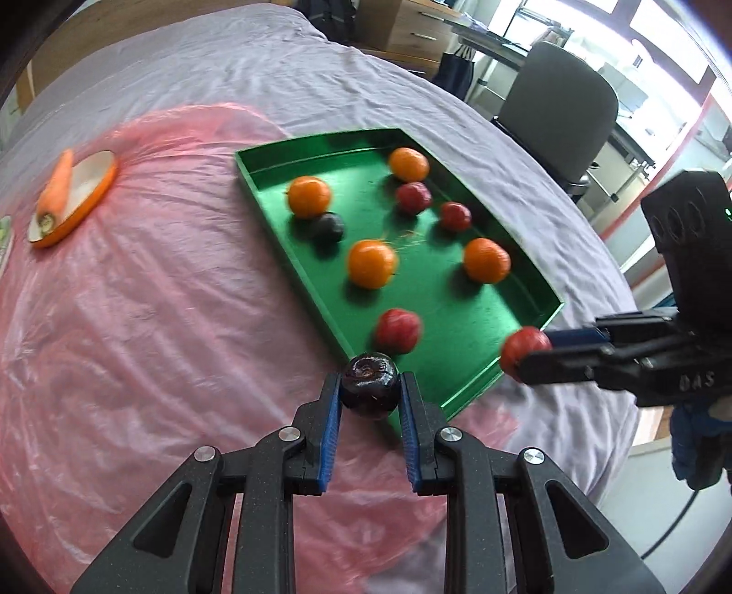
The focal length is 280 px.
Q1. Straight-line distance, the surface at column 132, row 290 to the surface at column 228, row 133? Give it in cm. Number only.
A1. 23.5

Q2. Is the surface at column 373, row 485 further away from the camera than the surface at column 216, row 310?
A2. No

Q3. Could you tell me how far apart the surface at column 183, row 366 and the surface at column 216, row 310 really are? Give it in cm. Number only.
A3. 4.6

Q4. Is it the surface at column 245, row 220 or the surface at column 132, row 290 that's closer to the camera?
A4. surface at column 132, row 290

